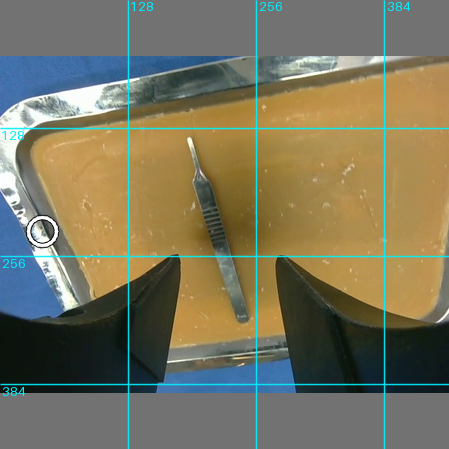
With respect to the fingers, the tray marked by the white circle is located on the left.
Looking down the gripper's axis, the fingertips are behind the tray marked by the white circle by 0.016 metres.
